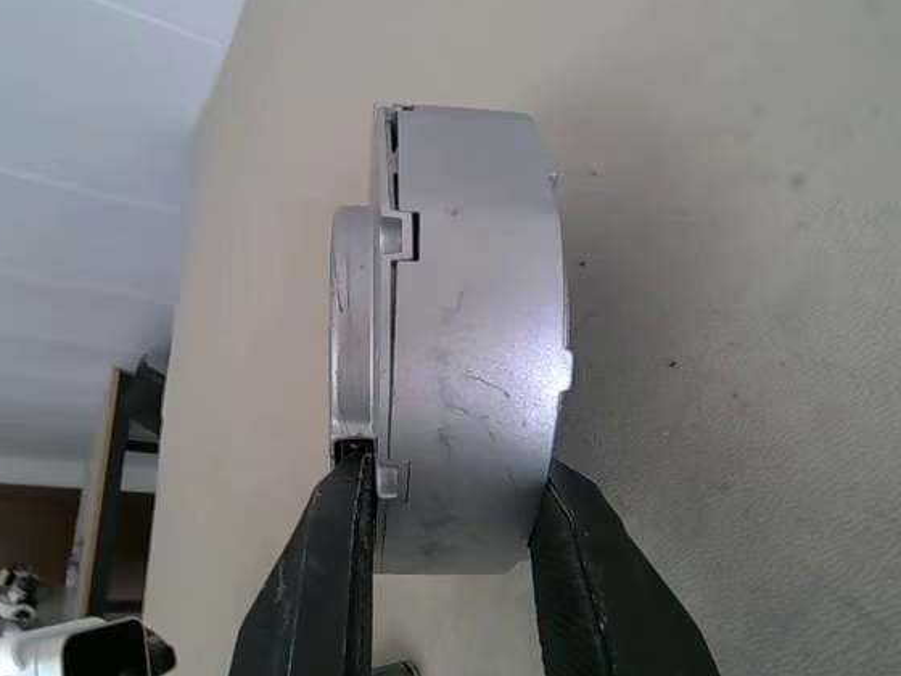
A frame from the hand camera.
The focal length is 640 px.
Input: What's the depth of the lid in this frame, in inches?
Output: Looks like 3.6 inches.
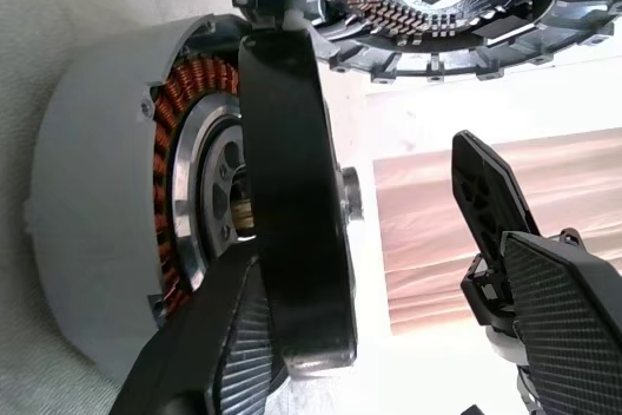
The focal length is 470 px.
Input: What's the depth of the housing in this frame, in inches?
Output: Looks like 3.1 inches.
